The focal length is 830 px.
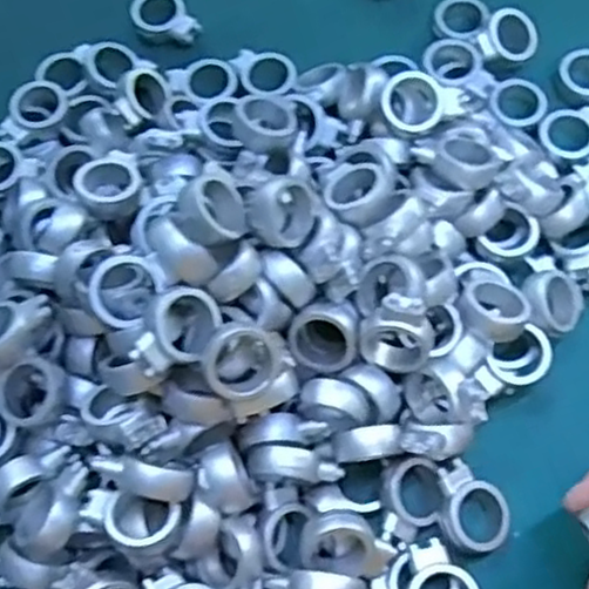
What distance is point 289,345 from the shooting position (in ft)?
1.022

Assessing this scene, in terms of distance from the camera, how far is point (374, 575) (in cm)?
30.2

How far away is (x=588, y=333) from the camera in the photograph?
34.4 centimetres

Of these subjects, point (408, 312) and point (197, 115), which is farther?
point (197, 115)

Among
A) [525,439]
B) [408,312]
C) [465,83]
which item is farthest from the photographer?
[465,83]

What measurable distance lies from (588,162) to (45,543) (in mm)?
276

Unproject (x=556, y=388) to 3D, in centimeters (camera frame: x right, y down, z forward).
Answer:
(10.7, 3.9, 33.7)

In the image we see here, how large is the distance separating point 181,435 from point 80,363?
0.053m

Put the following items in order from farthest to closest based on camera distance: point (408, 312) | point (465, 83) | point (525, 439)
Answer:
point (465, 83) → point (525, 439) → point (408, 312)

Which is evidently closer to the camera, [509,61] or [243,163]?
[243,163]

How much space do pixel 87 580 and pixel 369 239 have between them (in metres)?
0.158

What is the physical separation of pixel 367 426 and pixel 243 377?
0.050 meters

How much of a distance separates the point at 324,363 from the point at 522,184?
0.363ft

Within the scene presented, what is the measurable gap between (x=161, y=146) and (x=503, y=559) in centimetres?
21.4

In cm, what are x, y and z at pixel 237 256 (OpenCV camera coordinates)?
(-2.0, -1.4, 29.4)

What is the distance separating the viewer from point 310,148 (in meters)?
0.362

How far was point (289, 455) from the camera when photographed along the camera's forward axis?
29.5cm

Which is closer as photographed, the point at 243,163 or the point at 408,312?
the point at 408,312

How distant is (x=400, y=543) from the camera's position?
30.3 cm

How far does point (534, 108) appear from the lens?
38.6 centimetres

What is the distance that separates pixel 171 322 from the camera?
29.3 centimetres

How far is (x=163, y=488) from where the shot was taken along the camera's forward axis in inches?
10.98

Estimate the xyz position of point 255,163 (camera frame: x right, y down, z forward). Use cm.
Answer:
(-1.6, -5.4, 34.2)
